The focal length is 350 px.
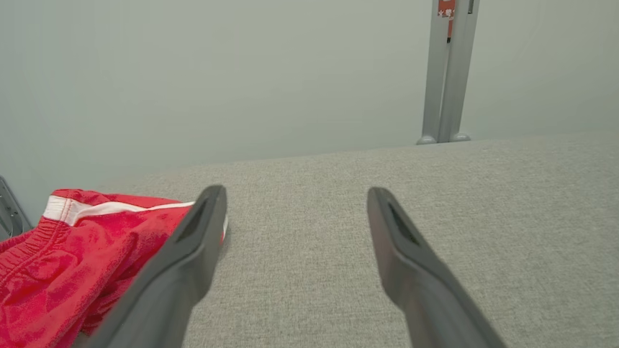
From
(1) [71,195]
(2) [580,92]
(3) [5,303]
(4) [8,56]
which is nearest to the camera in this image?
(3) [5,303]

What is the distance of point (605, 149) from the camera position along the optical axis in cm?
38.4

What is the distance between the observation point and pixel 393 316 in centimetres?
21.6

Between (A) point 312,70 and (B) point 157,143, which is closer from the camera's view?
(A) point 312,70

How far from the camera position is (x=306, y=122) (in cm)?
70.7

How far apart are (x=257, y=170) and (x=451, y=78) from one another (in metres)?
0.464

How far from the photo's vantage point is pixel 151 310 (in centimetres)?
6.6

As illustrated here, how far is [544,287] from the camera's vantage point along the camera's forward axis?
0.744ft

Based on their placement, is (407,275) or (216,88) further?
(216,88)

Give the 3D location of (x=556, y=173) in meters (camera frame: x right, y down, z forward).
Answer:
(0.229, 0.000, 0.341)

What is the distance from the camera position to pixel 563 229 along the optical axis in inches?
10.65

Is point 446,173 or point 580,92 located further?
point 580,92

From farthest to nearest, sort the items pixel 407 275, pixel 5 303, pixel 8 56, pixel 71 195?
pixel 8 56
pixel 71 195
pixel 5 303
pixel 407 275

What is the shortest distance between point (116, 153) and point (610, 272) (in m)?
0.788

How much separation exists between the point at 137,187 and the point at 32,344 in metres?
0.230

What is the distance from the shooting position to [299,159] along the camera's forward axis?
41.6 centimetres

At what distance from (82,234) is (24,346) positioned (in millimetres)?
83

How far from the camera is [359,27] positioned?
0.625 m

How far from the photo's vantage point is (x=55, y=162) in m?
0.728

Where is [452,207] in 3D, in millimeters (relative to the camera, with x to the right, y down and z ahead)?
(119, 28, 303)

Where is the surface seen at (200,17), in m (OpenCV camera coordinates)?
(-0.190, -0.274, 0.603)

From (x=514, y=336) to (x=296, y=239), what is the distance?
153 mm

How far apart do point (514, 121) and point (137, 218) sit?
72.1cm
